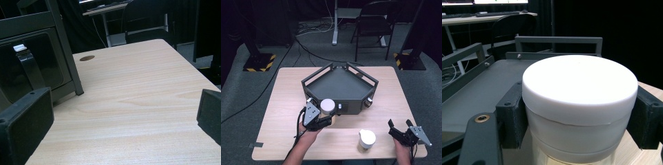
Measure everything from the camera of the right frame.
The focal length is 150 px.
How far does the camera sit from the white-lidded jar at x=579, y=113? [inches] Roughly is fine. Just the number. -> 2
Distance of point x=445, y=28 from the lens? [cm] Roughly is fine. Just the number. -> 167
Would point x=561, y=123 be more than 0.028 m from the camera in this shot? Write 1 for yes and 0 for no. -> 1
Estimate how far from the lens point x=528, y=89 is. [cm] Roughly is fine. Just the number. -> 7
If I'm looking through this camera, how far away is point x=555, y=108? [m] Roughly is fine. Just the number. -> 0.06
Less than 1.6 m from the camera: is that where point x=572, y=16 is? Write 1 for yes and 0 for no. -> 1
